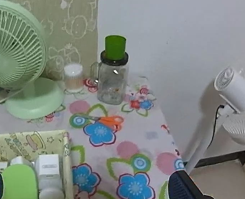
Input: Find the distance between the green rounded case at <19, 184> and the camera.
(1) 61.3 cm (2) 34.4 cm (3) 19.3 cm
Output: 2
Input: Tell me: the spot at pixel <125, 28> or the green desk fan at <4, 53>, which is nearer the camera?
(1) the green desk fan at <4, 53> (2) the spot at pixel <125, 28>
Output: 1
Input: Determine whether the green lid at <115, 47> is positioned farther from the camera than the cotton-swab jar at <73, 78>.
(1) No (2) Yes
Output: 1
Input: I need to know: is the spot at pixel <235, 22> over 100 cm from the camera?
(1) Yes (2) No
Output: 2
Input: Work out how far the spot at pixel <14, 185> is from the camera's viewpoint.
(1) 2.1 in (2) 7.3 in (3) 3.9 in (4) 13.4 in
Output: 4
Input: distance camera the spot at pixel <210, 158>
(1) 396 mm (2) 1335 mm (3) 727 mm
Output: 2
